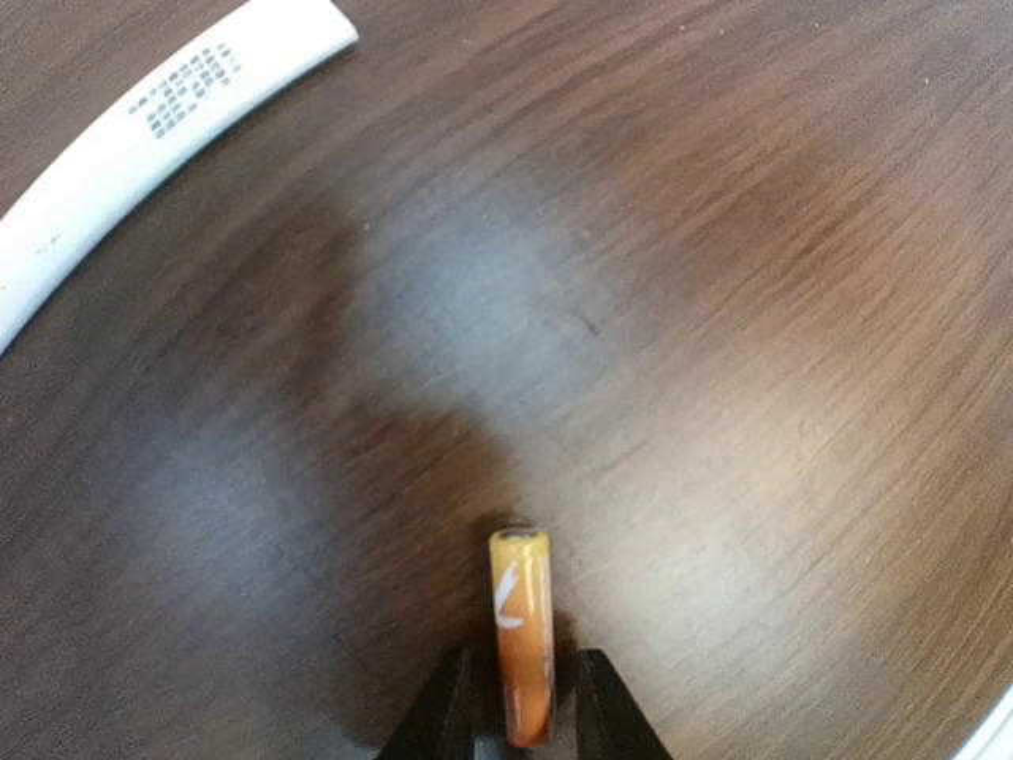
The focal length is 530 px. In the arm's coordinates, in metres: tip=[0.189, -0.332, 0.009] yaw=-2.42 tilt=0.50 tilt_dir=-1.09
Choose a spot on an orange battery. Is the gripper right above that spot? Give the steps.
Orange battery: at (518, 550)
Spot straight below the gripper: (525, 672)
Gap right in the image ~ -0.002 m
Gap up in the image ~ 0.026 m
Image right, in the arm's axes = (cos(yaw), sin(yaw)) = (cos(-2.42), sin(-2.42)) = (-0.751, -0.661)
Image up, in the arm's axes = (-sin(yaw), cos(yaw)) = (0.661, -0.751)
Move = gap right * image right + gap up * image up = -0.002 * (-0.751, -0.661) + 0.026 * (0.661, -0.751) = (0.019, -0.018) m
Goal = tip + move = (0.189, -0.332) + (0.019, -0.018) = (0.208, -0.350) m
Length of the move = sqrt(0.019**2 + (-0.018)**2) = 0.026 m
Lined up (within 0.02 m)? 0.026 >= 0.02, so no
